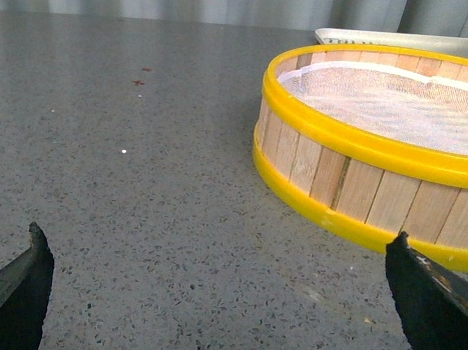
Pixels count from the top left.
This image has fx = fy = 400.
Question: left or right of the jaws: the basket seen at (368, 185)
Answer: right

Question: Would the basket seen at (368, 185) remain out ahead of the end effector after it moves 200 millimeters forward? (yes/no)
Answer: no

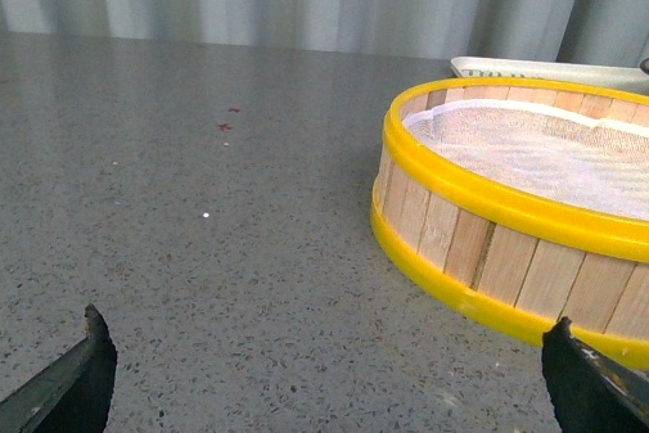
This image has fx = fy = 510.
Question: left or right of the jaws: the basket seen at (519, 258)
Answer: right

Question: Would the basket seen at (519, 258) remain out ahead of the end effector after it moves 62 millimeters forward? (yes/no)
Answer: yes

